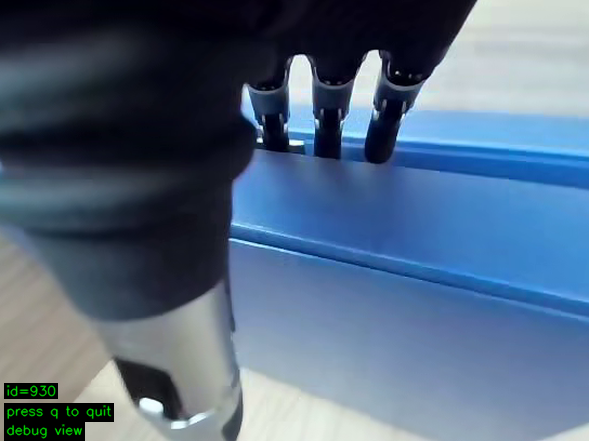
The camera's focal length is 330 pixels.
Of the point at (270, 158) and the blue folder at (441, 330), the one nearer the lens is the blue folder at (441, 330).
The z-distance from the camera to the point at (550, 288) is 9.8 cm.
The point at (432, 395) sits 17.3 cm from the camera.
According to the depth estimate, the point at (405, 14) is 7.4 cm from the camera.
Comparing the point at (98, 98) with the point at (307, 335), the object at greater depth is the point at (307, 335).
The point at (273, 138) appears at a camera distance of 16.3 cm.
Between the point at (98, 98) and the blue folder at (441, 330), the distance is 12.9 cm.
